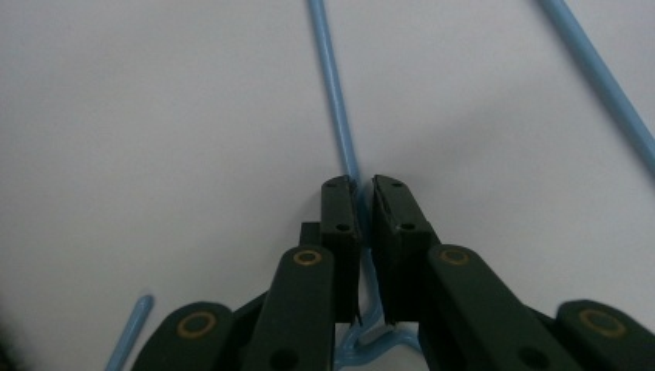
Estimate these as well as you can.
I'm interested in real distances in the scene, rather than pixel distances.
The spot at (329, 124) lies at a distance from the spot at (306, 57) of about 0.022 m.
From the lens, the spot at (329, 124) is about 0.105 m away.
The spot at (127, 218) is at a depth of 0.105 m.
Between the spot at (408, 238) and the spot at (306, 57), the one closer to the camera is the spot at (408, 238).
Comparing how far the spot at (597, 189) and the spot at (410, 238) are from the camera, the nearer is the spot at (410, 238).
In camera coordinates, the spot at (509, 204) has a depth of 0.107 m.
